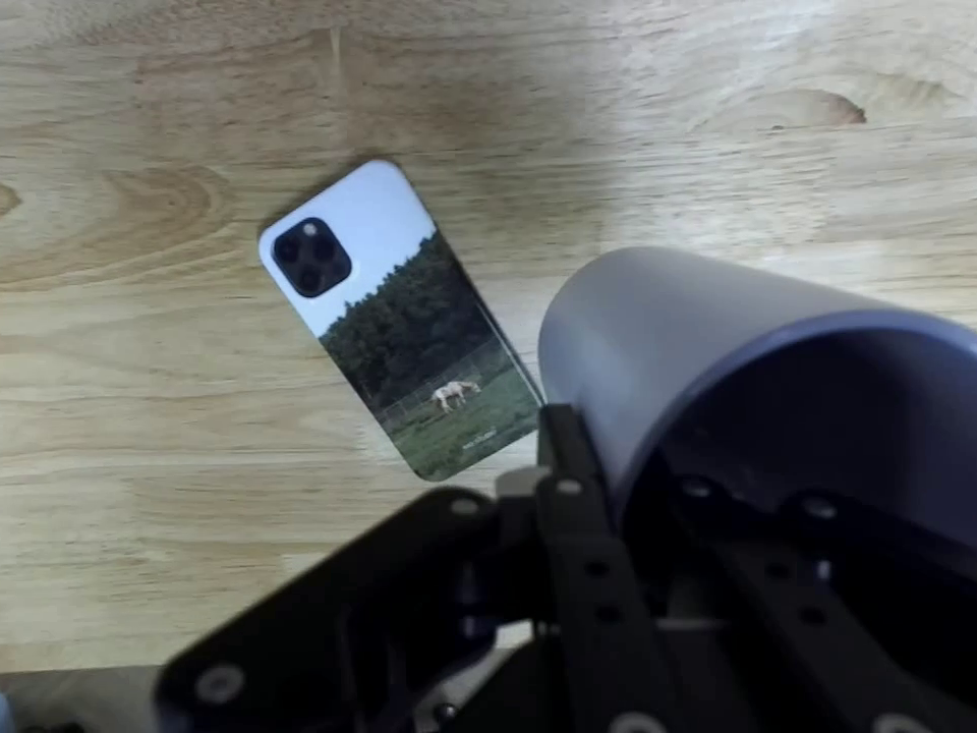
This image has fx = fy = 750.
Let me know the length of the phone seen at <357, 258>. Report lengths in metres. I'd put the phone seen at <357, 258> at 0.150 metres.
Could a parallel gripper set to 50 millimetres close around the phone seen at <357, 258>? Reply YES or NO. NO
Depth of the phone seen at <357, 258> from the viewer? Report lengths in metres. The depth is 0.333 metres.
